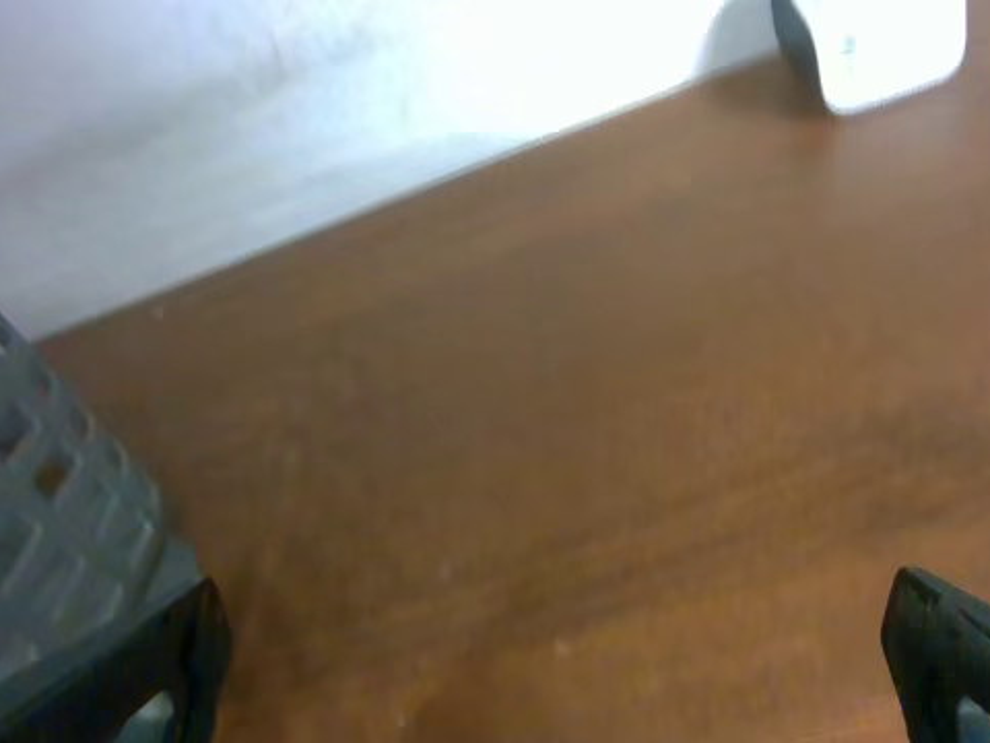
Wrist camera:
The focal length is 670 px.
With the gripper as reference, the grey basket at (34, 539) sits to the left.
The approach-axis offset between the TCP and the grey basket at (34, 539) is 11.6 centimetres.
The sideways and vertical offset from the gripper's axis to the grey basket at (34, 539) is 18.9 centimetres to the left and 8.6 centimetres down.
